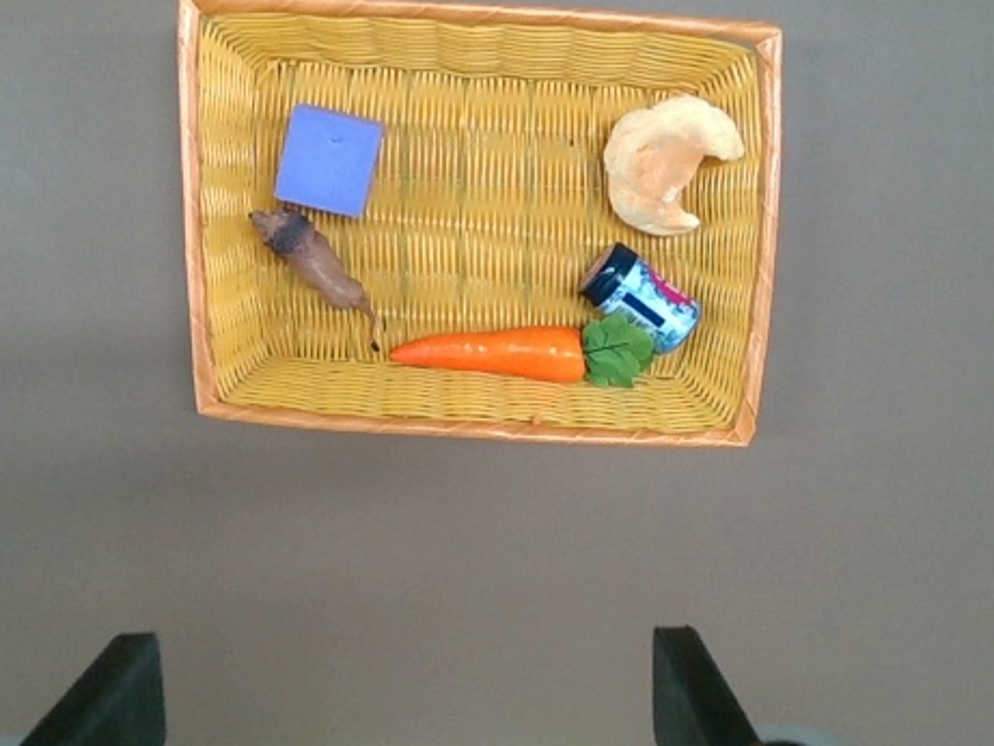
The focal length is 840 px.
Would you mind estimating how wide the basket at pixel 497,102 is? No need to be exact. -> 0.40 metres.
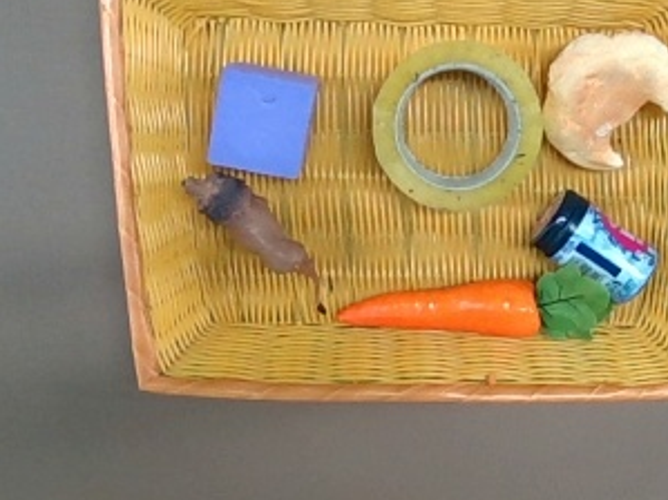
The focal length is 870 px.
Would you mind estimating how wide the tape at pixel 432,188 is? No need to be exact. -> 0.11 metres.
